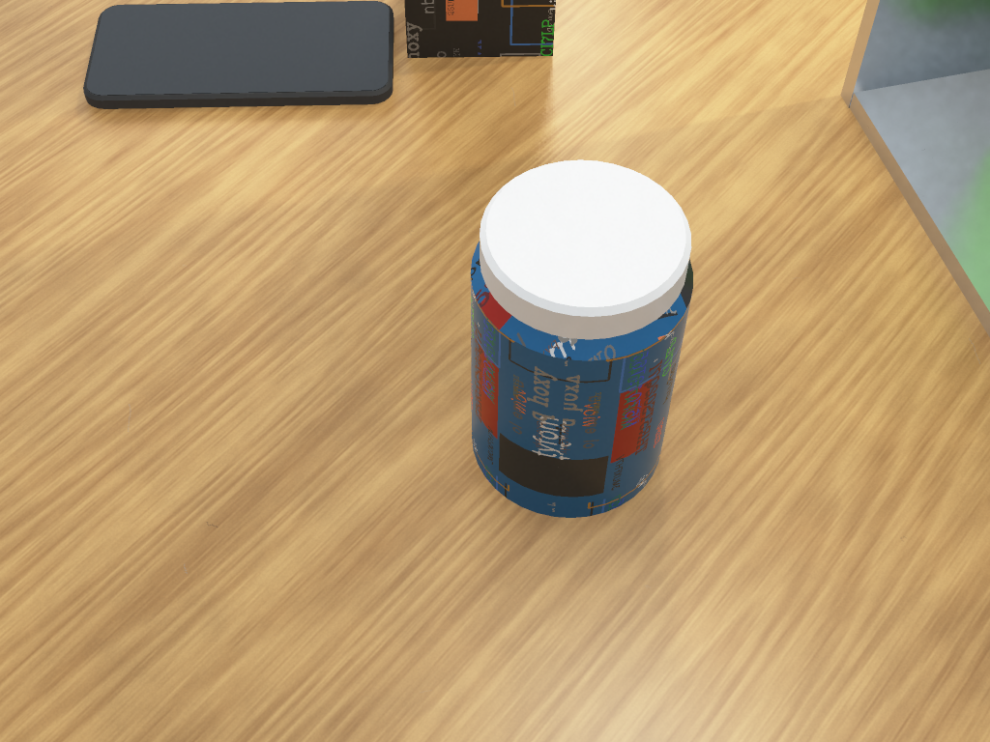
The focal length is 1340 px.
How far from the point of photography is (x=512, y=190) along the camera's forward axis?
43.0 cm

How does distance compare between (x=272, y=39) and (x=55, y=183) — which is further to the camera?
(x=272, y=39)

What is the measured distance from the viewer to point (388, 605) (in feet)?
1.557

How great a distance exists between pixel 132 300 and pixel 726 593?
269mm

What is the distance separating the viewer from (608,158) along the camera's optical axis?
61.1 cm

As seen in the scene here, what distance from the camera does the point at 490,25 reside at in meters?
0.636

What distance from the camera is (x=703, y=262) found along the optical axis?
573 mm

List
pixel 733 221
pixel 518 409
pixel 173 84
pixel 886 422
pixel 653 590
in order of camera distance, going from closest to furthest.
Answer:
1. pixel 518 409
2. pixel 653 590
3. pixel 886 422
4. pixel 733 221
5. pixel 173 84

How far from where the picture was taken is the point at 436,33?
63.9cm

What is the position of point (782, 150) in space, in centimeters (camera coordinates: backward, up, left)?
(-61.5, 10.1, -13.2)

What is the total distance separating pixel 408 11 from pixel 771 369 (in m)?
0.243

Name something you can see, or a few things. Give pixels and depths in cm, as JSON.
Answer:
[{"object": "phone", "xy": [242, 55], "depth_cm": 63.8}]

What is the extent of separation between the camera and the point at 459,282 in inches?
22.25

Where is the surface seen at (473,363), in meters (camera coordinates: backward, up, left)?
(-0.463, 0.002, 0.007)

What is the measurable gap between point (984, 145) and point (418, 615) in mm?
338

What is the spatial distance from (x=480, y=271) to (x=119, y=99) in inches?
10.65

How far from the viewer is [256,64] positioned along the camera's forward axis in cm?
63.5

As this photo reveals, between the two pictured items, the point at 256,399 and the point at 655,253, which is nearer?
the point at 655,253
